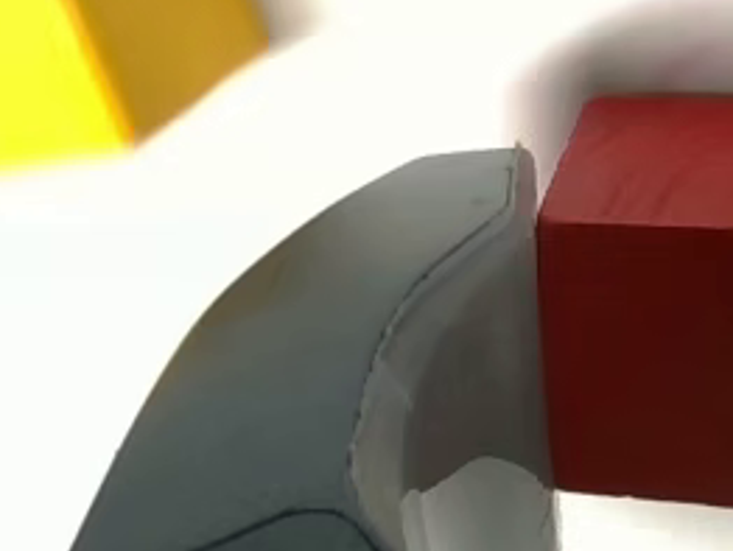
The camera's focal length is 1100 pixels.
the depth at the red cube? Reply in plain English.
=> It's roughly 0.112 meters from the lens.
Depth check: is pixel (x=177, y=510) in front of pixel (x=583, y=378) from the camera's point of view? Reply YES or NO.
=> YES.
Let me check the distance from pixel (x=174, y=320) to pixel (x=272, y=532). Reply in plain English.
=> About 0.139 meters apart.
